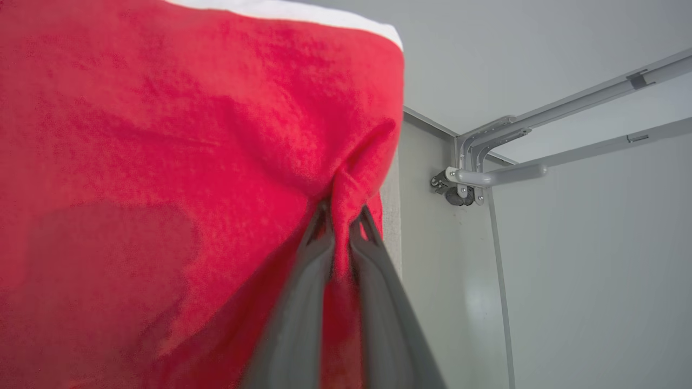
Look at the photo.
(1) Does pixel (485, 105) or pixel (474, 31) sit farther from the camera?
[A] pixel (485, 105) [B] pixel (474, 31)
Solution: A
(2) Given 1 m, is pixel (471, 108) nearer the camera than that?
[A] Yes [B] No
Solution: A
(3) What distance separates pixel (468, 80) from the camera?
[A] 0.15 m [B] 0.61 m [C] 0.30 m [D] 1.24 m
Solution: B
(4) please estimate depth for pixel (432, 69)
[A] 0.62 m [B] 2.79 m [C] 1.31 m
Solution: A
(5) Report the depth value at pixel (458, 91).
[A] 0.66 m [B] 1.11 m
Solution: A
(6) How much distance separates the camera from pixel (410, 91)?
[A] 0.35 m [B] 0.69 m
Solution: B
